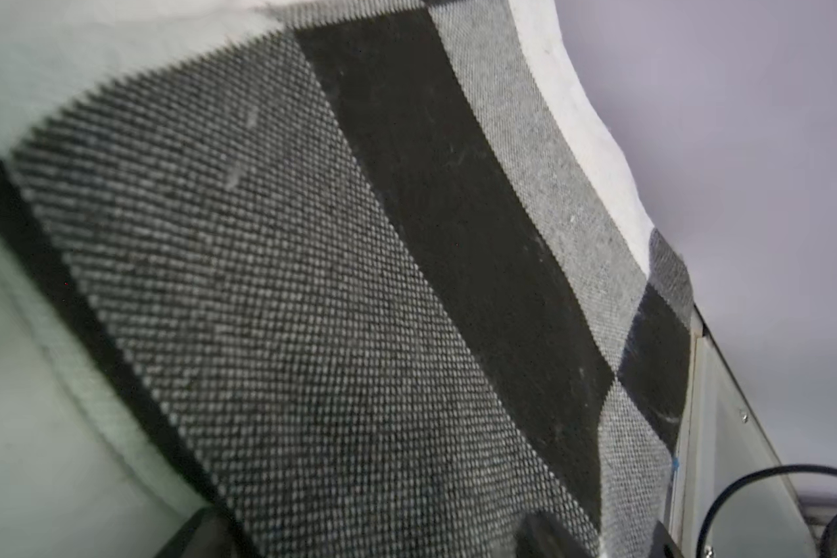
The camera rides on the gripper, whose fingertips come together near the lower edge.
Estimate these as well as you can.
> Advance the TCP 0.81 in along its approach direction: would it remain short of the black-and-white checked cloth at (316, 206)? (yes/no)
yes
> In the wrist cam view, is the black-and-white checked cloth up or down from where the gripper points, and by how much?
up: 2.1 in
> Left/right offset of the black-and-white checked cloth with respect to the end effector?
left: 0.7 in
